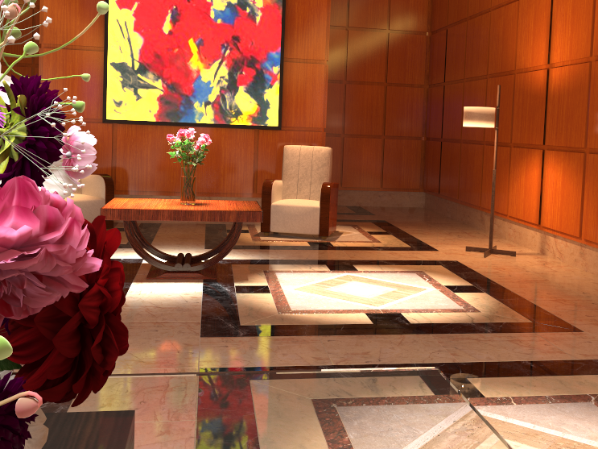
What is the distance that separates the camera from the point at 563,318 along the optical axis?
15.1 ft

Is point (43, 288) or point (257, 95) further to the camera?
point (257, 95)

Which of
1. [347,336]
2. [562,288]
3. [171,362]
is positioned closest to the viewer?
[171,362]

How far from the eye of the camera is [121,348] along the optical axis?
420mm

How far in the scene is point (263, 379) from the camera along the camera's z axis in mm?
1243

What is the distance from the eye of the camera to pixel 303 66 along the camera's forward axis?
8.28 m

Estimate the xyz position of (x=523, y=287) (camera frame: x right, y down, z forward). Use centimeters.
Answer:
(175, 49, 551)

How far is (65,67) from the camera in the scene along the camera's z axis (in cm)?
797

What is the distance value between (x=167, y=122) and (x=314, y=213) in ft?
6.72

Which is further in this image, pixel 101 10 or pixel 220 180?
pixel 220 180

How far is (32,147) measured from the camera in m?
0.52

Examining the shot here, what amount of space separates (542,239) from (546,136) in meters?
1.03

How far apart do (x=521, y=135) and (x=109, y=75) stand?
4.57 metres

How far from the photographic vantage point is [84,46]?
7.99 meters

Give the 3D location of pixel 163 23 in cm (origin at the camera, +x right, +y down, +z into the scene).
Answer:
(-152, -225, 797)

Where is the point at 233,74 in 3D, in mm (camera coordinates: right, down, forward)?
(-748, -1717, 8139)

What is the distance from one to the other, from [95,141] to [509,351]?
11.9 feet

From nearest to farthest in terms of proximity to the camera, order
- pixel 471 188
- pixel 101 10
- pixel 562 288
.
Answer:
pixel 101 10 → pixel 562 288 → pixel 471 188

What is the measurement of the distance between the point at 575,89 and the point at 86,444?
618 centimetres

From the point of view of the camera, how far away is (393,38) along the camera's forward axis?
1055cm

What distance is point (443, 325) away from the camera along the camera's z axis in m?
4.38

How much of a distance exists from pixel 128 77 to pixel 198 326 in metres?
4.59

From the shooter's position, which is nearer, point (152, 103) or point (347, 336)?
point (347, 336)
